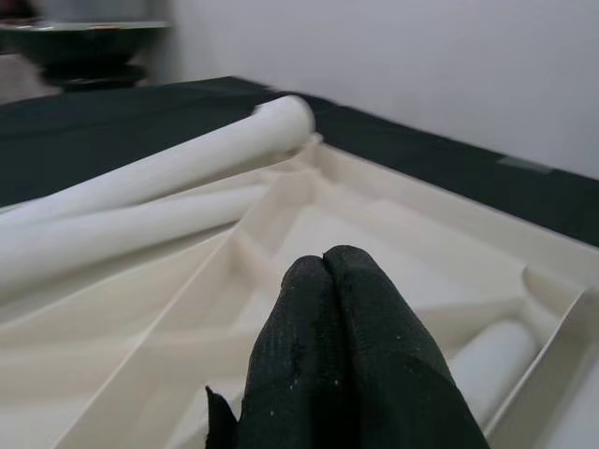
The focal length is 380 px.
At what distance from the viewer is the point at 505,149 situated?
19.86 inches

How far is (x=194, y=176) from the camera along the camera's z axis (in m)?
0.286

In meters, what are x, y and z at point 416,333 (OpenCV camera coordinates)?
(0.019, 0.019, 0.064)

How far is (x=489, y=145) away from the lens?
52.0cm

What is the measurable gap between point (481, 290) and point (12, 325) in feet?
0.843

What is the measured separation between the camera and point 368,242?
289mm

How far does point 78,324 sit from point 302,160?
0.224 m

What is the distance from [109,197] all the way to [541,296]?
27.8 cm

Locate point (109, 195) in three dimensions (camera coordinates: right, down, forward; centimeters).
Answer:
(-12.6, -1.8, 24.9)

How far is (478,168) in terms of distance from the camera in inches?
17.59

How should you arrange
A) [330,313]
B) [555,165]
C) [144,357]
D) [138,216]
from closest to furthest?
[330,313]
[144,357]
[138,216]
[555,165]

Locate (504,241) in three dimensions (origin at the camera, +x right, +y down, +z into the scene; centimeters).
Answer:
(13.9, 1.3, 26.2)

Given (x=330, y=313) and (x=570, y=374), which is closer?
(x=330, y=313)

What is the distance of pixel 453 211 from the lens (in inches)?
11.57

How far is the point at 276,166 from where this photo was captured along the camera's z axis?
0.331 metres

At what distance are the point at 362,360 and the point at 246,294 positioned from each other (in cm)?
17.4

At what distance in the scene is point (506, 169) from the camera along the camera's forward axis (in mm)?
451

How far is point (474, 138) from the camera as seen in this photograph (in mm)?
536

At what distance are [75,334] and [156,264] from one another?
0.054 meters

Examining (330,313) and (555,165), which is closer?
(330,313)

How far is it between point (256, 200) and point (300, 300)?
0.732 ft

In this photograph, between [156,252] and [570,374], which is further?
[156,252]

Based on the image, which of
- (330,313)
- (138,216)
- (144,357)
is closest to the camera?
(330,313)
